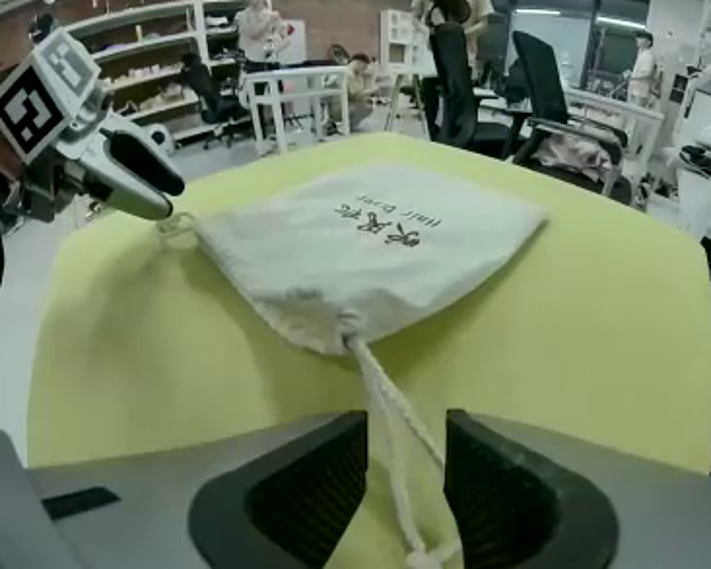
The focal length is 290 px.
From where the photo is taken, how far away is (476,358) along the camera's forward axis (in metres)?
0.165

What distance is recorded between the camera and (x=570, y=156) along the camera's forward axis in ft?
3.080

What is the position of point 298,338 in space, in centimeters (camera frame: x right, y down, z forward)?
(-3.5, 3.3, 18.0)

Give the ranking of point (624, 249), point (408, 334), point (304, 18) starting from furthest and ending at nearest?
point (304, 18) → point (624, 249) → point (408, 334)

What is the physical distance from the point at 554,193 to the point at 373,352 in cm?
33.3

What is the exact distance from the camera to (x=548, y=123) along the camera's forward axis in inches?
31.77

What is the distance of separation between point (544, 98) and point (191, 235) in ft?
4.325

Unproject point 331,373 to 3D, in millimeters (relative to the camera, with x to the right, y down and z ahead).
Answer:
(-15, 52, 170)

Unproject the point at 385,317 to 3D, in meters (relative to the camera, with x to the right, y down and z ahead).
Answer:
(0.016, 0.018, 0.160)

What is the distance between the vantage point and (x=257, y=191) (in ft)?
1.246

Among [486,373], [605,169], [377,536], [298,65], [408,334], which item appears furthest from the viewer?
[298,65]

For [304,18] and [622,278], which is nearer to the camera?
[622,278]

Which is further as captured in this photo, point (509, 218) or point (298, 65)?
point (298, 65)

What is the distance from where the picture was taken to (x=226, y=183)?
415 mm

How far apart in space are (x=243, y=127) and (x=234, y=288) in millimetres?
4153

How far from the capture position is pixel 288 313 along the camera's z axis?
18.7 centimetres

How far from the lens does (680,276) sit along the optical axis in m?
0.183

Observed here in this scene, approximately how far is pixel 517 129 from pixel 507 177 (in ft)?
3.803

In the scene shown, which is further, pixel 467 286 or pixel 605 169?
pixel 605 169

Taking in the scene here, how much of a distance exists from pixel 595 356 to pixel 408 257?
0.503ft

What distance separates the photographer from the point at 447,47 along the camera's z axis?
1113 millimetres

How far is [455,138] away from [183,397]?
156.7 cm

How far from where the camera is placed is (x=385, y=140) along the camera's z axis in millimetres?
527
